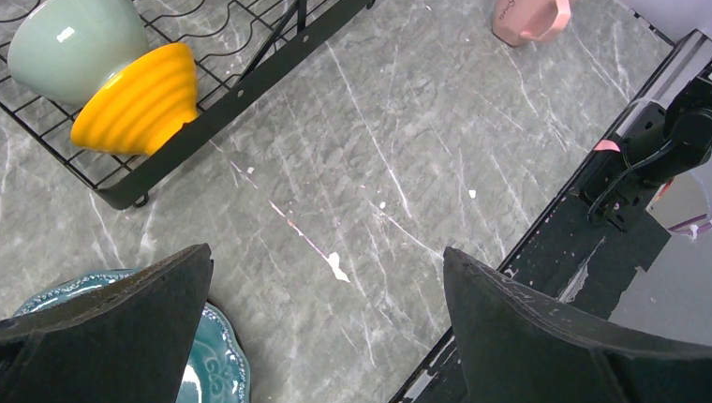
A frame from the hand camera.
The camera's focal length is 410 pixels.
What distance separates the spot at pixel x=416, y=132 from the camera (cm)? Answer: 47.2
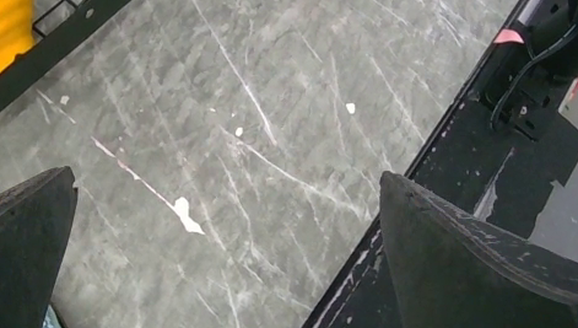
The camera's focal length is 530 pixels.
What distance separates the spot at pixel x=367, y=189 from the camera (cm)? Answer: 46.3
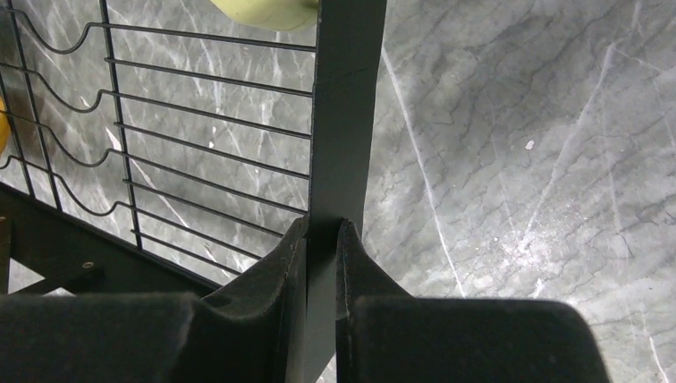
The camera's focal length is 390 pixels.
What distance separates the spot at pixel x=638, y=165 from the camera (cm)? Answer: 15.1
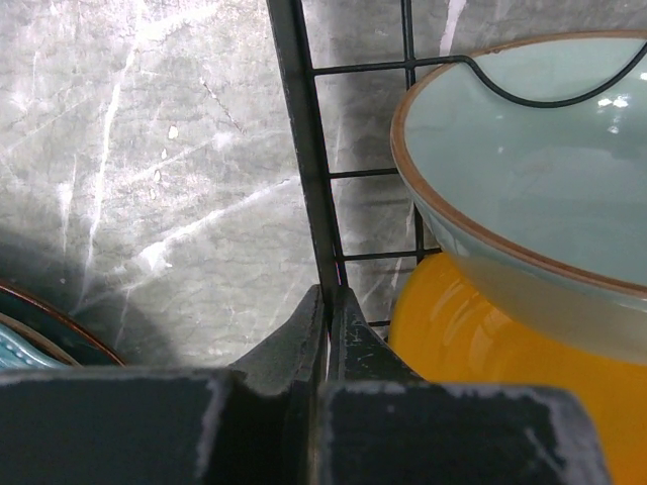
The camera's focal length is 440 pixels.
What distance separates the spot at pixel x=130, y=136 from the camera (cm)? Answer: 17.8
